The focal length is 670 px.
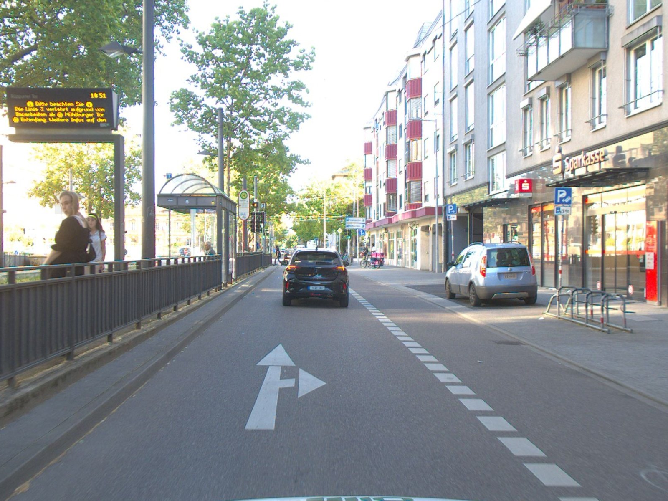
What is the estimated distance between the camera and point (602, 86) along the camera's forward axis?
2014cm

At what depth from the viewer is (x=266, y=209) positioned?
5339 centimetres

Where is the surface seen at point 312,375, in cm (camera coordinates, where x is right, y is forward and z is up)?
(-26, 794, -140)

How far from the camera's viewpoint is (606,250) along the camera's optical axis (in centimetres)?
2011

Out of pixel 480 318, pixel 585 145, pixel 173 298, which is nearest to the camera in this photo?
pixel 173 298

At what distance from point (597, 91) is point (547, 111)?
4.10 metres

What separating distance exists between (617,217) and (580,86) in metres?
4.58

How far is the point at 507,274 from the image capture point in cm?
1721

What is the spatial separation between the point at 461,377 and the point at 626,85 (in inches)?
530

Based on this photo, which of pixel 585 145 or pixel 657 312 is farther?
pixel 585 145

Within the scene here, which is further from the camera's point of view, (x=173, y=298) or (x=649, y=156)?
(x=649, y=156)

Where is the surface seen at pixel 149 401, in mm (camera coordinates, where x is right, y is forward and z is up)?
(-1791, 6531, -1403)

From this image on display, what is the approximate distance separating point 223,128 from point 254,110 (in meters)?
2.15

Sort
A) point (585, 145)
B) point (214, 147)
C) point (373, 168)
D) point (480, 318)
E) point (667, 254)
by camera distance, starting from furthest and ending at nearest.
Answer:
point (373, 168), point (214, 147), point (585, 145), point (667, 254), point (480, 318)

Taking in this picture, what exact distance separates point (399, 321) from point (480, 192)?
20240 mm

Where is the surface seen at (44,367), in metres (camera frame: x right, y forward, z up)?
(-2.76, 6.39, -1.06)

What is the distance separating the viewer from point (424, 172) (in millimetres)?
46063

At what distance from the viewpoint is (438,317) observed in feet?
48.0

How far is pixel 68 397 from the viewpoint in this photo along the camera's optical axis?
19.6 feet

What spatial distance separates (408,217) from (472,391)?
4095cm

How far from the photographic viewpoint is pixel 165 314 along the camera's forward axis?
11636 mm

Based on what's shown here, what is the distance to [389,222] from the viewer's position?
58826 millimetres
